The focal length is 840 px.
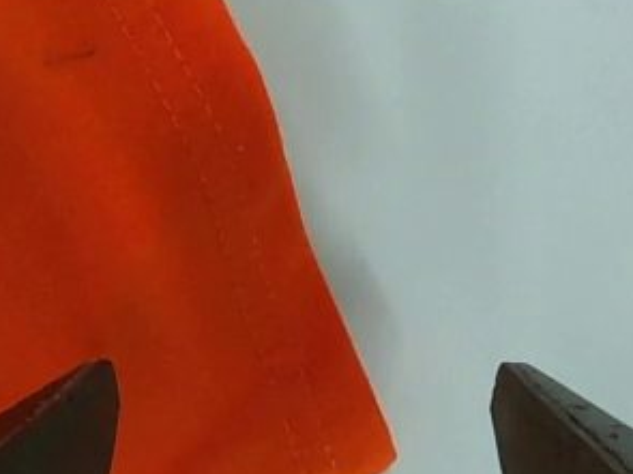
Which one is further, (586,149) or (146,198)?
(586,149)

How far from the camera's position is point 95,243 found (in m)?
0.16

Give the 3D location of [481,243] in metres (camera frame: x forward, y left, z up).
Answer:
(0.188, -0.037, -0.002)

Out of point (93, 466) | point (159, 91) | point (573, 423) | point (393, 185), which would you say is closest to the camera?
point (573, 423)

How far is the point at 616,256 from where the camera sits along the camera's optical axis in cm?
19.6

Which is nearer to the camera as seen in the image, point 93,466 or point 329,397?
point 93,466

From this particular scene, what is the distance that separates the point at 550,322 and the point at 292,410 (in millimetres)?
64

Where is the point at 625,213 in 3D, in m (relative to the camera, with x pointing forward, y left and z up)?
(0.195, -0.071, 0.005)

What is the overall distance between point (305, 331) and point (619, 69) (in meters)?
0.09

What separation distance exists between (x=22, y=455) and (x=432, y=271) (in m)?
0.11

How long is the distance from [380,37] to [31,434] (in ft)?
0.35

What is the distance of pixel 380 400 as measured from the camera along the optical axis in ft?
0.62

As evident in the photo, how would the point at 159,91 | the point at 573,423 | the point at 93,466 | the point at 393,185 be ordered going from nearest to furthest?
the point at 573,423
the point at 93,466
the point at 159,91
the point at 393,185

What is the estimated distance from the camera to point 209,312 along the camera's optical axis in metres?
0.17

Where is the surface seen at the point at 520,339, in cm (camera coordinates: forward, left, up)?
(19.5, -4.7, -2.4)

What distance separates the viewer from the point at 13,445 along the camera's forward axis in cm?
10.1

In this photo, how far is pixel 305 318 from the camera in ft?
0.58

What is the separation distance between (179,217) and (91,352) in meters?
0.03

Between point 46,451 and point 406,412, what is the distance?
10.1cm

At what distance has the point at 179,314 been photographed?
17.0 cm

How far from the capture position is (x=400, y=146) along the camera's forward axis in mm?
180

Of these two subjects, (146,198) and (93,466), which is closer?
(93,466)

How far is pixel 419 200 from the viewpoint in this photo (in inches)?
7.20
